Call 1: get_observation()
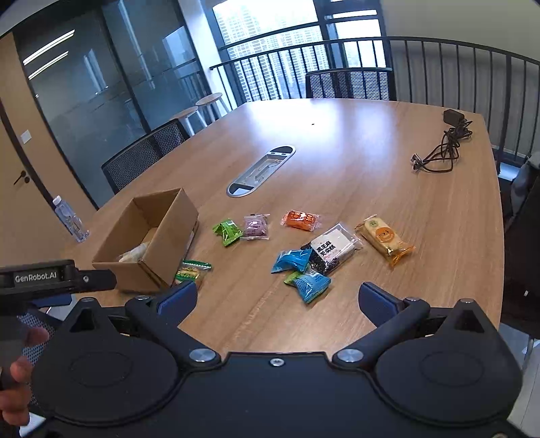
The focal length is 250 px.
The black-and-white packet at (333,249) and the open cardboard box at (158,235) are 29.8 cm apart.
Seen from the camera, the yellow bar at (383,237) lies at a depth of 37.3 cm.
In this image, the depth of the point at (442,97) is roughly 126.7 cm.
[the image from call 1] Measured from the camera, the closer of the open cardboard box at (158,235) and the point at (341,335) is the point at (341,335).
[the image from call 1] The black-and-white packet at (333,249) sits 38.9 cm from the camera.
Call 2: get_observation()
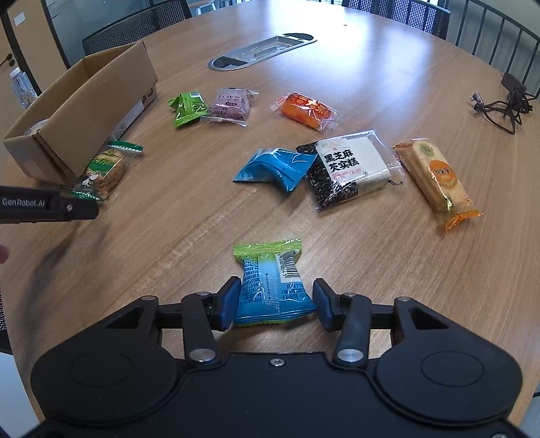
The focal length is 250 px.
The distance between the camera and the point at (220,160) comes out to 24.1 cm.
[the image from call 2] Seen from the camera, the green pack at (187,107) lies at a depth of 26.7 cm.
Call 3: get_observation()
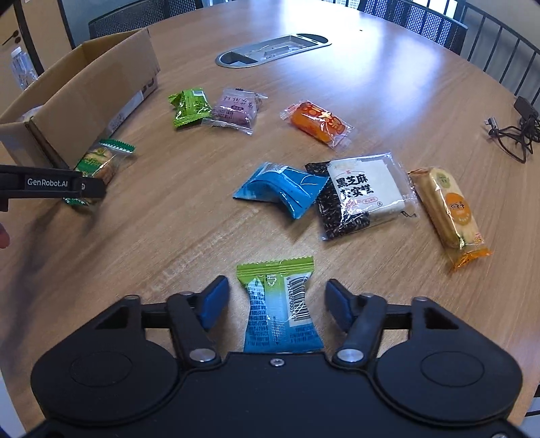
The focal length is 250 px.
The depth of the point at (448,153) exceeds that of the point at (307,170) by 4.3 cm.
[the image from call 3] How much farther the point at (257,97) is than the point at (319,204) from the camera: 6.5 cm.
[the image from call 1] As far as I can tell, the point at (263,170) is 66.9 cm from the camera.
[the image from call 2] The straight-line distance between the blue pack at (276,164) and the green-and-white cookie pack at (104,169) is 18.6 cm.
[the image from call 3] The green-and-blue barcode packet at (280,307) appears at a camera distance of 13.4 cm.
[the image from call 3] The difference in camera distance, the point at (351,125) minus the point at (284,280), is 11.7 cm.
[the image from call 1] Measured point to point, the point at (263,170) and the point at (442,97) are 147.6 cm apart.
